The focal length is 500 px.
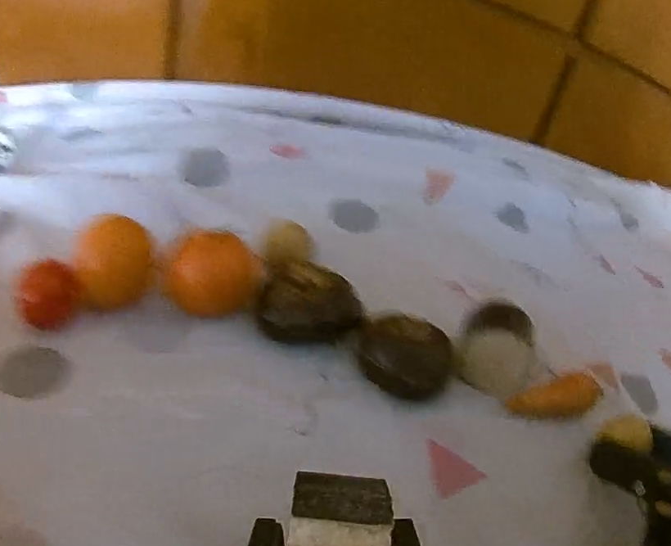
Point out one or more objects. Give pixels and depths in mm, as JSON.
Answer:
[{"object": "cut chunk", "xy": [340, 539], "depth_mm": 94}, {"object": "tablecloth", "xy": [188, 420], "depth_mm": 163}]

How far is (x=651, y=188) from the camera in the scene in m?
0.521

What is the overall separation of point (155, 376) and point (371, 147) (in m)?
0.299

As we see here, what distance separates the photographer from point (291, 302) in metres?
0.204

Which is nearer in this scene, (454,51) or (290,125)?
(290,125)

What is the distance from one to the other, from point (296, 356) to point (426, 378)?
0.054m

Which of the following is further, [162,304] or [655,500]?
[162,304]

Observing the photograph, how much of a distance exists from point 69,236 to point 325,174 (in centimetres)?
16.4

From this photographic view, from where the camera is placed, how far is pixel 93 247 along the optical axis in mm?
185

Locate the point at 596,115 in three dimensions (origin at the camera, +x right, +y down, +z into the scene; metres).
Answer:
(0.296, -0.201, 0.512)

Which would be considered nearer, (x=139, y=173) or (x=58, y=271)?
(x=58, y=271)

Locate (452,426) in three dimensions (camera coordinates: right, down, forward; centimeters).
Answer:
(4.8, 6.0, 19.1)

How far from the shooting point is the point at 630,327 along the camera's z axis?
0.304 meters

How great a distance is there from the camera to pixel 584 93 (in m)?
0.496

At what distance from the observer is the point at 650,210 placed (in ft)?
1.683

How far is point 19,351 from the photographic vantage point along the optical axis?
0.550ft

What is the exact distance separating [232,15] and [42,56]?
172mm

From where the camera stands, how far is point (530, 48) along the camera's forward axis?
1.514ft
